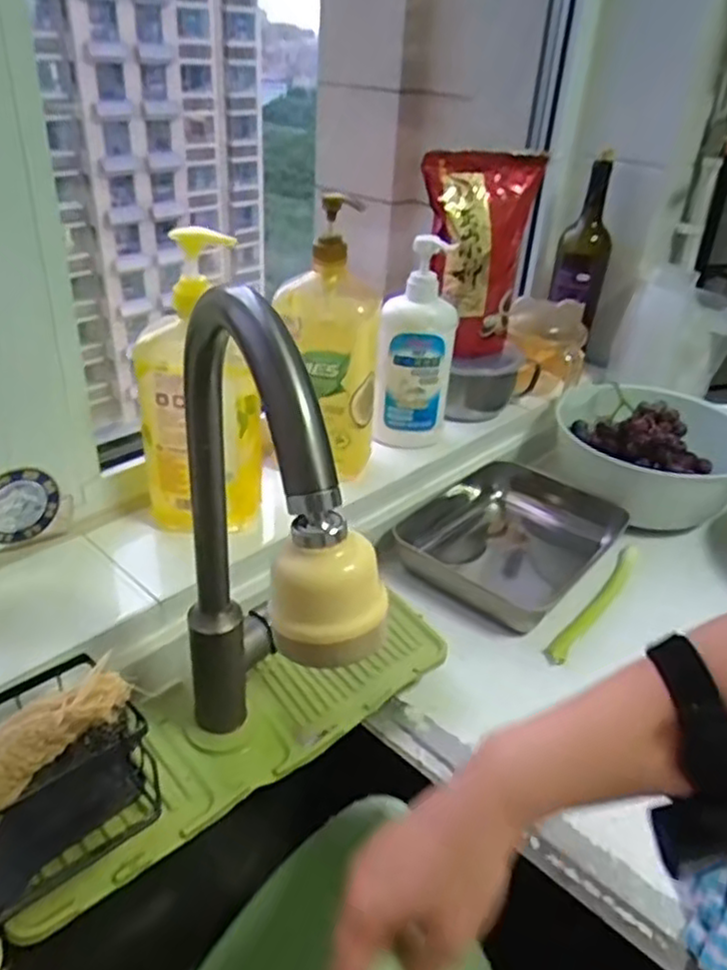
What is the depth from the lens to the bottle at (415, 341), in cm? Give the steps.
Opposite edges: (430, 234), (401, 449)
True span across the view ≈ 25.2 cm
Span in the image = sqrt((430 - 401)^2 + (449 - 234)^2) = 217 px
Focal length ≈ 720 px
Distance from the camera = focal length * true span / span in the image = 720 * 25.2 / 217 = 83.6 cm
